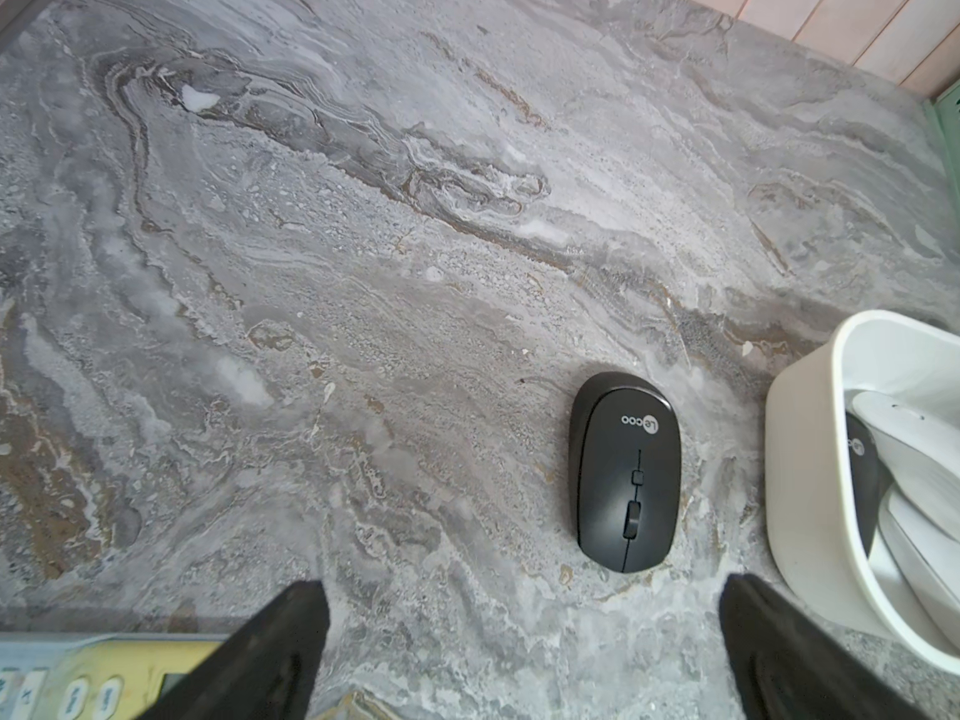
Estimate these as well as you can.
- Can you estimate how wide the black mouse near (624,434) actually is?
- 57 millimetres
